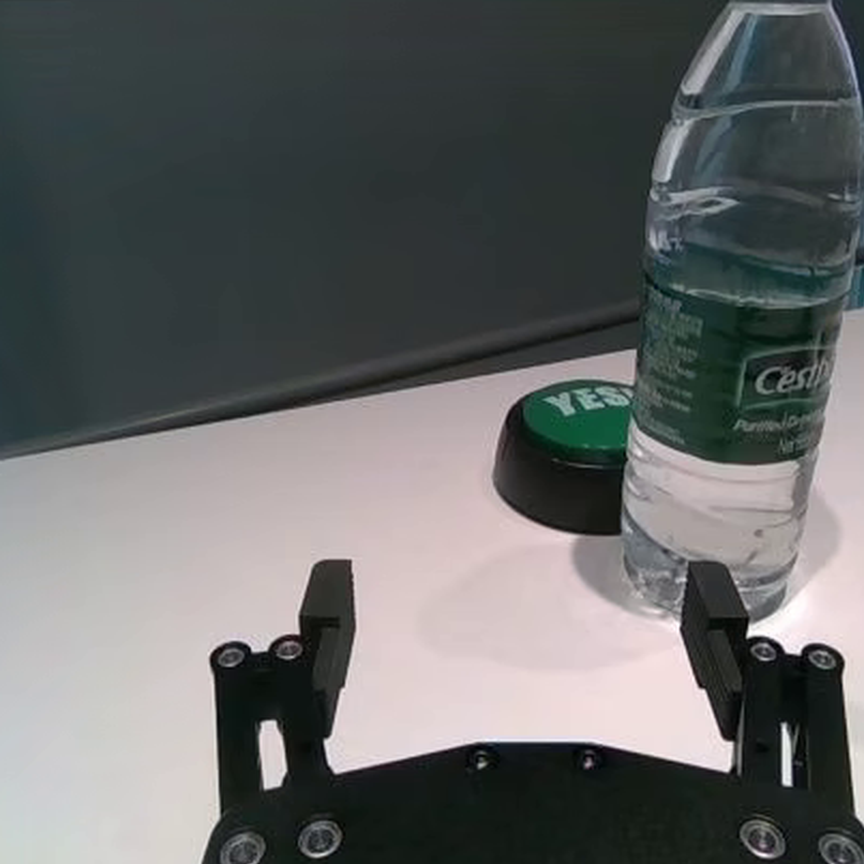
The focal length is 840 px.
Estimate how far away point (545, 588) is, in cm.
31.5
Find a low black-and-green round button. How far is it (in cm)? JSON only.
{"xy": [560, 449], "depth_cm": 33.9}
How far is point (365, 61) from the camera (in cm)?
83.4
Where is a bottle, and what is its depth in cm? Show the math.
Pixel: (755, 198)
Edges: (646, 243), (851, 263)
Span in the image = √((851 - 646)² + (263 - 243)²) = 206 px
Real span ≈ 5.6 cm
Distance from the camera = focal length · real span / span in the image = 840 · 5.6 / 206 = 22.8 cm
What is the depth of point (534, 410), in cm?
35.8
